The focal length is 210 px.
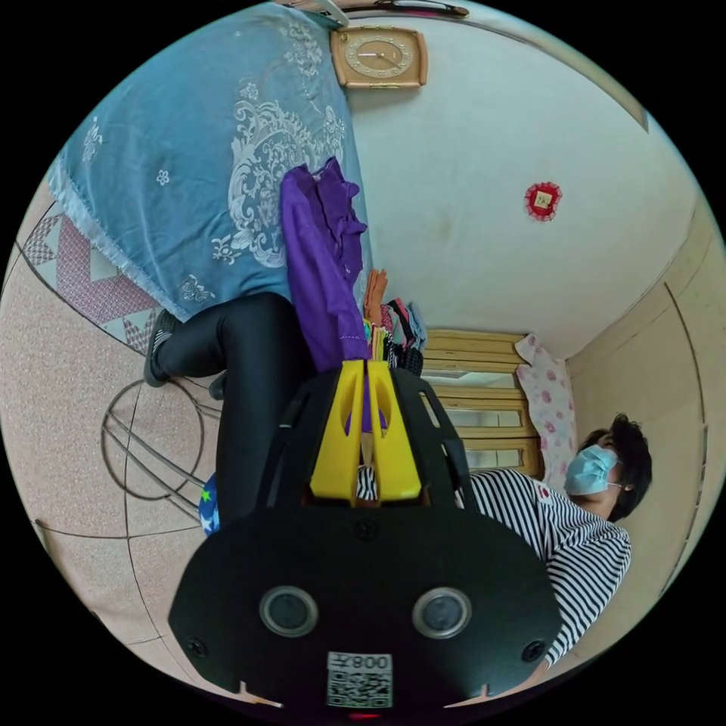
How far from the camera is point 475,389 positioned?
8.050 feet

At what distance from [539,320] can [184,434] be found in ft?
12.400

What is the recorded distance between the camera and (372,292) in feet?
5.590

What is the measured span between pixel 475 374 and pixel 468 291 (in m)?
1.052

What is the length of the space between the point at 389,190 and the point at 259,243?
4.580 ft

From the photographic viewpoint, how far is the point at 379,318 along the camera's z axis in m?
1.781

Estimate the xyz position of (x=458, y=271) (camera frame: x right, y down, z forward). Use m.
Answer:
(0.930, -0.987, 1.890)

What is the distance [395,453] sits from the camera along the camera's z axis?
0.240 ft

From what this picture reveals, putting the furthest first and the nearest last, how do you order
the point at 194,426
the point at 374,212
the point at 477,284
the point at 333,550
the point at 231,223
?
the point at 477,284, the point at 374,212, the point at 194,426, the point at 231,223, the point at 333,550

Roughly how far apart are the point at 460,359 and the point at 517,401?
0.956m

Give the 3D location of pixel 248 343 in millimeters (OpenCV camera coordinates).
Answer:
(-232, -52, 380)

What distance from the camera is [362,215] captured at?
129.7 cm

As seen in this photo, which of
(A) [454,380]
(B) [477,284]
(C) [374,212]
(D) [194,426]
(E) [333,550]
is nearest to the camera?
(E) [333,550]

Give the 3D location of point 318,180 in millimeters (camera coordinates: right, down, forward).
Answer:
(-169, -673, 566)

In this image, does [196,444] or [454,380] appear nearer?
[196,444]

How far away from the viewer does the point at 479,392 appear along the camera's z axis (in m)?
2.433

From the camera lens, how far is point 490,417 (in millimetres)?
2334

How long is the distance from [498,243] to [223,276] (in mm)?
2078

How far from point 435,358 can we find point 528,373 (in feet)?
4.367

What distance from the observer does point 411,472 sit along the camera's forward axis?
0.067 meters

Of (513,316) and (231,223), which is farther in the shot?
(513,316)

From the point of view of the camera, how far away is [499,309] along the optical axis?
2287mm

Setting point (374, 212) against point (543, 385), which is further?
point (543, 385)
